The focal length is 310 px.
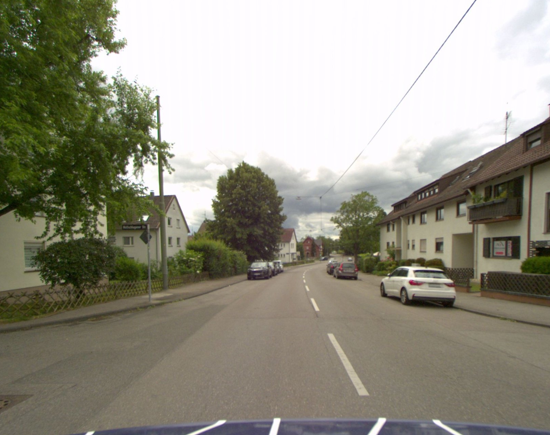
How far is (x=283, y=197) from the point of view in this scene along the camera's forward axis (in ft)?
150

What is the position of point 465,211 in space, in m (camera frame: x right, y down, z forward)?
(13.89, -0.33, 22.86)

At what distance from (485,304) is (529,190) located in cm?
1022

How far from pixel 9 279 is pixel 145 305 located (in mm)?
7565

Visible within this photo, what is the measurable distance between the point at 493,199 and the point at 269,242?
29.0m

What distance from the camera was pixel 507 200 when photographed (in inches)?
669

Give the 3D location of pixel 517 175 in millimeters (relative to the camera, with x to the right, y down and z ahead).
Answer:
(13257, -2179, 17427)

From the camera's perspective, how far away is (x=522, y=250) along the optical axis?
16.5 meters

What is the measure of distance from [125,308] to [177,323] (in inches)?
142

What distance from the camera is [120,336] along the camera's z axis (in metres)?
6.96

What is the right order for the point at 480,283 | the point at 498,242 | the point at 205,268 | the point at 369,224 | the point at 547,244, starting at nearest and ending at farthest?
the point at 547,244 < the point at 480,283 < the point at 498,242 < the point at 205,268 < the point at 369,224

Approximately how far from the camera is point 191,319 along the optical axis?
28.8ft

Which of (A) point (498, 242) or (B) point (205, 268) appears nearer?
(A) point (498, 242)

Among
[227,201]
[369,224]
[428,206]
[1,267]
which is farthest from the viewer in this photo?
[369,224]

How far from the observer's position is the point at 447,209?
84.6 feet

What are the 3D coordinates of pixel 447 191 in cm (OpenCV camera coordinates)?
(1398, -198, 2567)

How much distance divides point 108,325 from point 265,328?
4.63 m

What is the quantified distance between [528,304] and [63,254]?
1518cm

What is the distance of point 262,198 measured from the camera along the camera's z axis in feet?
146

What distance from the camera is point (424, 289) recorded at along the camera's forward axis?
10.3 meters

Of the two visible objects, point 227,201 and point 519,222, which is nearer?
point 519,222

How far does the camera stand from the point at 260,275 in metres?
25.4

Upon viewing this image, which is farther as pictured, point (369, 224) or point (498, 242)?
point (369, 224)
